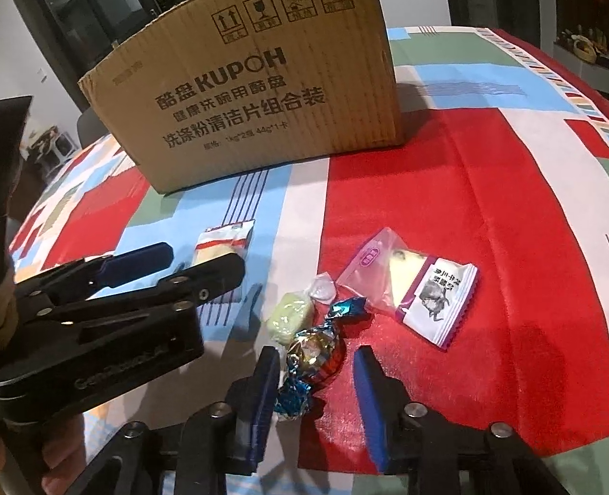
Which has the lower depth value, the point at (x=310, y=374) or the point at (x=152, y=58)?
the point at (x=310, y=374)

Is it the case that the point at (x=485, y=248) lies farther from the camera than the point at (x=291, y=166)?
no

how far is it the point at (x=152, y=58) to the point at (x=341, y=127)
14.6 cm

